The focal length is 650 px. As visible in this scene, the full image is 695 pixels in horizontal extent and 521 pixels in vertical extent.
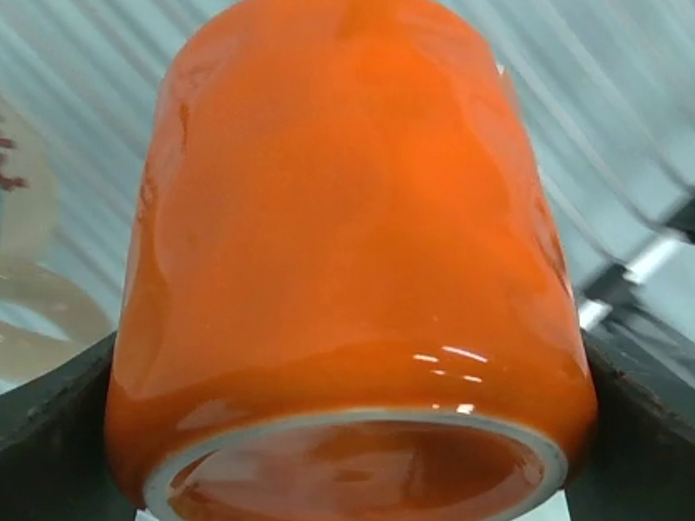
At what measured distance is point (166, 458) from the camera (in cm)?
9.2

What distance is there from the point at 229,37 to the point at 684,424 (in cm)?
10.2

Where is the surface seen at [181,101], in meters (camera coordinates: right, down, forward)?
(-0.031, -0.030, 0.123)

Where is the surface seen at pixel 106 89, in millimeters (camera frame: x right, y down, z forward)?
(-109, -77, 296)

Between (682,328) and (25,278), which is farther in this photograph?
(682,328)

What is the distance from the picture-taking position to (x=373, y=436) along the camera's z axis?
0.126 meters

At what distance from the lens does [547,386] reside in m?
0.090

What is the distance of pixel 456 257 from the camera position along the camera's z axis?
0.091 meters

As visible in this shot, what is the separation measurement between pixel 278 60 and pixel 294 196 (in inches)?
1.27

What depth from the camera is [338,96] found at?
10.7cm

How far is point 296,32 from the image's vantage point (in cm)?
12.0

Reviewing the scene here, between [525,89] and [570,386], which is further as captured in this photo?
[525,89]

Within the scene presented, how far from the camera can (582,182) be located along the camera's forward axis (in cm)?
32.5

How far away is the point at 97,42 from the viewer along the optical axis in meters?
0.292

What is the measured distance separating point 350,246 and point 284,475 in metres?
0.056

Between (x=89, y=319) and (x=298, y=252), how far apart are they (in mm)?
180

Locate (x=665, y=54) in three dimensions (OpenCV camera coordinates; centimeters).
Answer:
(15.8, -10.3, 31.8)

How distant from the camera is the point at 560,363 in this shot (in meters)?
0.094

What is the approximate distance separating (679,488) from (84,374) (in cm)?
9.4

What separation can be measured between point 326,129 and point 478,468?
0.220 ft

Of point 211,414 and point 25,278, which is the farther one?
point 25,278

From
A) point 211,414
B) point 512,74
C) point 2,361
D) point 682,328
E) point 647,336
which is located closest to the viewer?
point 211,414

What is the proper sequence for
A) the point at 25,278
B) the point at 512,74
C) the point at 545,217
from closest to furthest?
the point at 545,217 → the point at 25,278 → the point at 512,74
